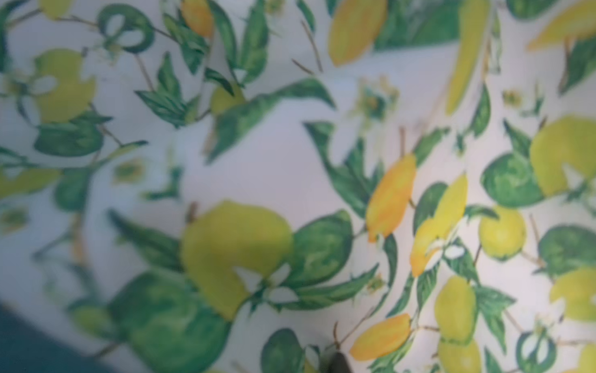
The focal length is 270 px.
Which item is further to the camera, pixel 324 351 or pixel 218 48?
pixel 218 48

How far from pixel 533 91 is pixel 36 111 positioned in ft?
0.640

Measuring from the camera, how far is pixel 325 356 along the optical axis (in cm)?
8.2

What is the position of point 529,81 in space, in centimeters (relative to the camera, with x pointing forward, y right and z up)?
(9.9, 8.6, 3.6)

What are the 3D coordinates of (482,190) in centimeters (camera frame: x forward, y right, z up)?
(10.6, 7.4, -0.2)

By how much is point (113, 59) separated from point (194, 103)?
37 millimetres

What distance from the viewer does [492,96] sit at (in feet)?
0.335

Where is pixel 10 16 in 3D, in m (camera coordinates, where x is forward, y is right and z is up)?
(0.117, -0.114, 0.063)

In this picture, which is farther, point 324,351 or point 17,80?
point 17,80

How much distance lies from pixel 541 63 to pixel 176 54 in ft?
0.466

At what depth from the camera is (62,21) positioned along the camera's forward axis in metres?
0.119

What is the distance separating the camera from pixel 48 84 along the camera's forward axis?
119mm

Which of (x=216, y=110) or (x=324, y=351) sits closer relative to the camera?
(x=324, y=351)

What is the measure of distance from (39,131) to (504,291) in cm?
20.3

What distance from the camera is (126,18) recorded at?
12.1cm

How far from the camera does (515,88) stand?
0.100 meters

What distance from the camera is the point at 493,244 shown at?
0.108m

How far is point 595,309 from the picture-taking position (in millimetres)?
99

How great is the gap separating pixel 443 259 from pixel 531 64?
0.245ft

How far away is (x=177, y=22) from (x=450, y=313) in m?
0.162

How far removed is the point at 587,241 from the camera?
9.7 centimetres
